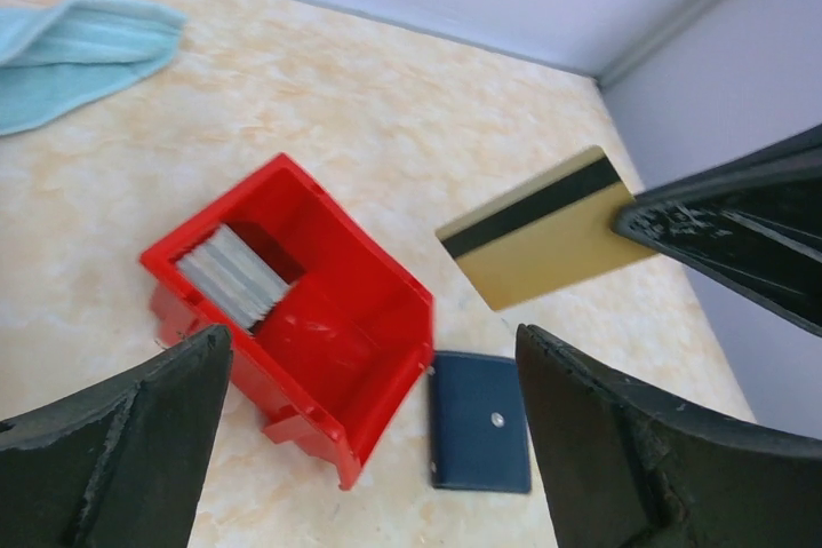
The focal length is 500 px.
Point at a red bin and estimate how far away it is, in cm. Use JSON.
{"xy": [332, 362], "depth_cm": 36.5}
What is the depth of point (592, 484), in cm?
9.7
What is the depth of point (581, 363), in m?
0.116
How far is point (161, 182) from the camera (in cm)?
35.6
